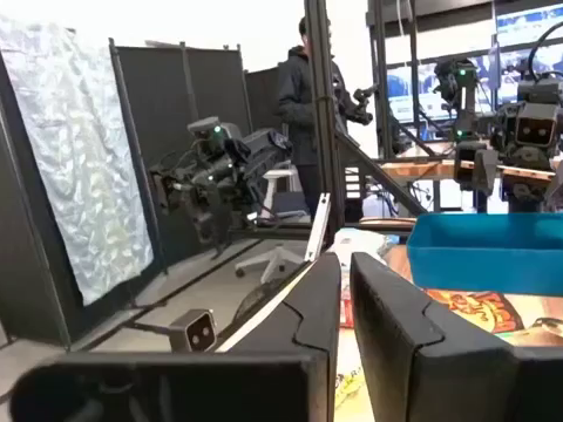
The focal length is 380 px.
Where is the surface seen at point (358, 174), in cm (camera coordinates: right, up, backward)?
(16.1, 7.7, -78.5)

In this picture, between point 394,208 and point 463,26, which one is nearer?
point 394,208

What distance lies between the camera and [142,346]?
217.2 centimetres

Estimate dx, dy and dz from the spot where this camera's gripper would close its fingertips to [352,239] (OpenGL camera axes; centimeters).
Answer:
(10.4, -3.1, -54.7)

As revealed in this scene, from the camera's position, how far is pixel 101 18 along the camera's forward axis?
2.741m

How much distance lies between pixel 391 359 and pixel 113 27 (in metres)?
3.274

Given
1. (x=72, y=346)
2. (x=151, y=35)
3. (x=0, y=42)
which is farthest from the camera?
(x=151, y=35)

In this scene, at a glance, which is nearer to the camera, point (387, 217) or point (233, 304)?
point (387, 217)

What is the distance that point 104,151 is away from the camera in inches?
100.43

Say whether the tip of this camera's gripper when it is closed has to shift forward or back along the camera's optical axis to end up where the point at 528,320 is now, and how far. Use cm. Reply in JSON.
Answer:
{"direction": "forward", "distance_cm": 32.1}

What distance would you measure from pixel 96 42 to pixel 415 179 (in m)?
2.198

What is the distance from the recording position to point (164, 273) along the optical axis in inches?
120.24

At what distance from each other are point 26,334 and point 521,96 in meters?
2.729

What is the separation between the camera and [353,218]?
2.734 feet

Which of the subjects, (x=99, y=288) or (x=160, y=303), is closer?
(x=99, y=288)

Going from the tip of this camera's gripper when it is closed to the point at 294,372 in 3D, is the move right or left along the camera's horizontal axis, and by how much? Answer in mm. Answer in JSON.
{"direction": "left", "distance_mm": 19}

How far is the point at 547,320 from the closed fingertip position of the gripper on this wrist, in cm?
43.1

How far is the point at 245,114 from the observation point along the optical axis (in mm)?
3681

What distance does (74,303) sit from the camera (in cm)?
224.6

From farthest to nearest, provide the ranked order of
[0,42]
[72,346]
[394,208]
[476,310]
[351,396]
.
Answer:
1. [72,346]
2. [0,42]
3. [394,208]
4. [476,310]
5. [351,396]

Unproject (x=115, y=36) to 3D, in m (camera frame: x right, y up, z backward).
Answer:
(-1.179, 1.247, -2.823)

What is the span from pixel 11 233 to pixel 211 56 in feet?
6.814

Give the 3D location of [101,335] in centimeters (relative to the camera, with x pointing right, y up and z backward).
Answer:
(-105.8, -73.9, -235.1)

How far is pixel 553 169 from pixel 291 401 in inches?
22.43

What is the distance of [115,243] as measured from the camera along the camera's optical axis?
256.4 centimetres

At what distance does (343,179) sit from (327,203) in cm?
5.7

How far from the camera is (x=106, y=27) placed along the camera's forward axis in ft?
9.074
